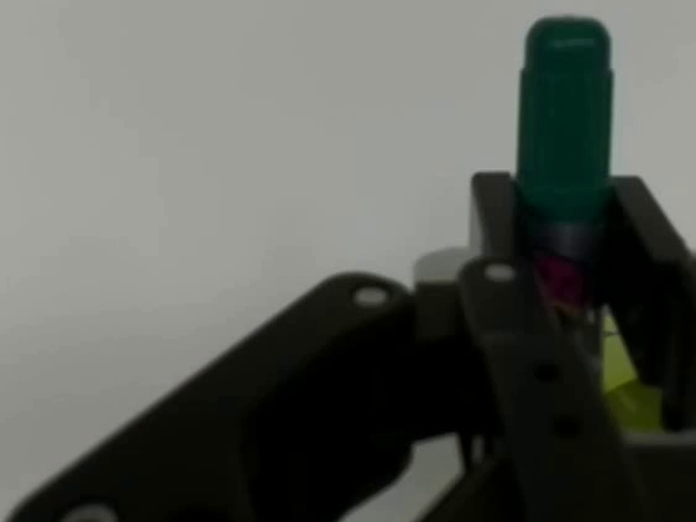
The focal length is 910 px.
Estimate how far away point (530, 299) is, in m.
0.122
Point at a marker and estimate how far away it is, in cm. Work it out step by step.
Position in the image: (569, 79)
Edge pixels: (518, 186), (609, 188)
Apparent size = sqrt((609 - 518)**2 + (188 - 186)**2) = 91 px
True size ~ 1.6 cm
Depth = focal length * true size / apparent size = 910 * 1.6 / 91 = 16.0 cm
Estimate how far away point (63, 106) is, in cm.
30.9
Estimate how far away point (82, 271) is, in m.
0.316
